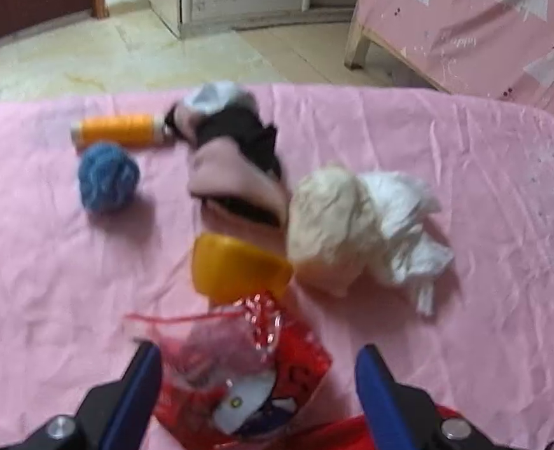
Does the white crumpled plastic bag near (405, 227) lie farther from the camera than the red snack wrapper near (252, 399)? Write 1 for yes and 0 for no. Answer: 1
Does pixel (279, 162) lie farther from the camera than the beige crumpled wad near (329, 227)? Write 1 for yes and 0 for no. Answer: 1
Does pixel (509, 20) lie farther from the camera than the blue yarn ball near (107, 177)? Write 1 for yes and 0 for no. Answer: 1
